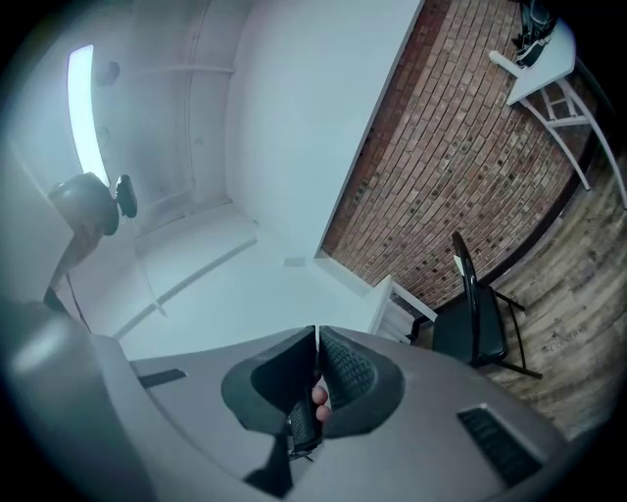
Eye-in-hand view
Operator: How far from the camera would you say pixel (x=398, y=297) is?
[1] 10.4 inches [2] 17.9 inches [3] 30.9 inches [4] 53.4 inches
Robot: 4
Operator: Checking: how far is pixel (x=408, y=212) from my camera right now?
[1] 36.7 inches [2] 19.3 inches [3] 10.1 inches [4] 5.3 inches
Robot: 1
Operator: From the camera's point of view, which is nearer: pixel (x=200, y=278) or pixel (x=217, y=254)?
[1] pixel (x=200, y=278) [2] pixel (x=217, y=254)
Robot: 1
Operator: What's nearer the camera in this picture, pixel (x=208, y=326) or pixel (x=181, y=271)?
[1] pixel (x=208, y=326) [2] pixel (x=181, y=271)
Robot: 1
